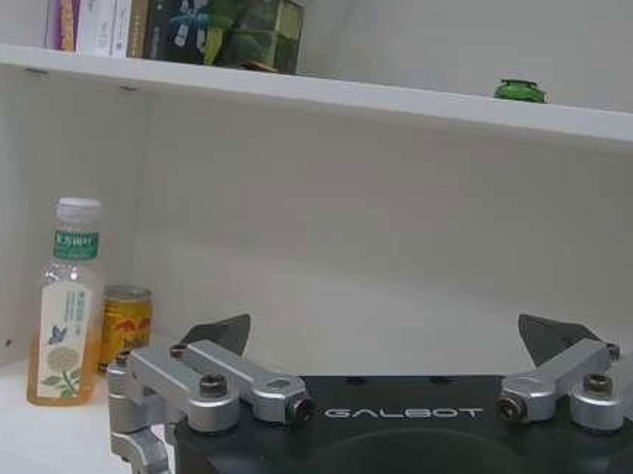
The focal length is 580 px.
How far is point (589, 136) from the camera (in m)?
0.394
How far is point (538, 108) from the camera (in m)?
0.392
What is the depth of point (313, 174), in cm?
70.7
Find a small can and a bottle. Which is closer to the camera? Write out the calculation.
Small can: at (127, 303), depth ≈ 63.4 cm
Bottle: at (66, 345), depth ≈ 55.5 cm
Depths: 55.5 < 63.4
Closer: bottle
